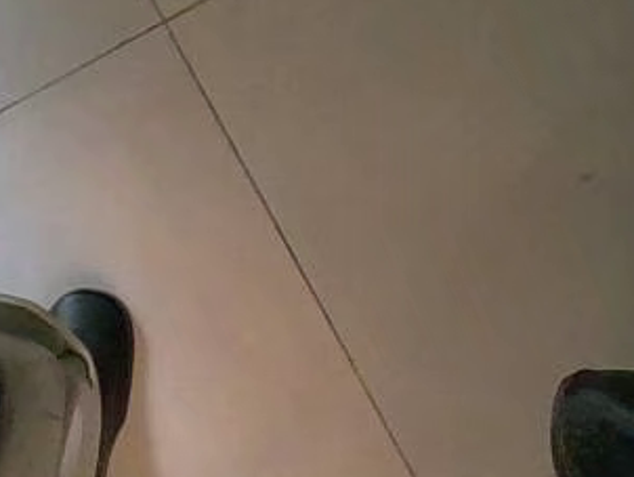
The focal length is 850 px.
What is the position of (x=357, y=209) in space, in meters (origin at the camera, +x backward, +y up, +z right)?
(-0.646, 0.021, 0.029)

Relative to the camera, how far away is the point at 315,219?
0.64 meters

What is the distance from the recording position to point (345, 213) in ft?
2.11

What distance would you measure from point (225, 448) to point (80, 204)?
209mm

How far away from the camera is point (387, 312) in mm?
650

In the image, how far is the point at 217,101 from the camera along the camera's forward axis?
628 millimetres

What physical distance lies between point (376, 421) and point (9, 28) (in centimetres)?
39.4

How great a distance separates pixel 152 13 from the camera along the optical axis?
2.047 feet

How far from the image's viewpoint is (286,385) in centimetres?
62.7

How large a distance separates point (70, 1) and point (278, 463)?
370 millimetres

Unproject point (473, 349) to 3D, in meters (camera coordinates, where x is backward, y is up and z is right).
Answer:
(-0.660, -0.086, 0.118)

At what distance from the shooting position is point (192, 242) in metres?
0.62

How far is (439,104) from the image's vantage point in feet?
2.15

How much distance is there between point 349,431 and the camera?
2.082ft

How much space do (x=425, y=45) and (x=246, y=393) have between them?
0.947 feet

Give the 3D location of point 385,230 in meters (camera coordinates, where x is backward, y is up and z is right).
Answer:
(-0.650, 0.005, 0.050)

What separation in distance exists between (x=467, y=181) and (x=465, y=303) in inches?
3.61
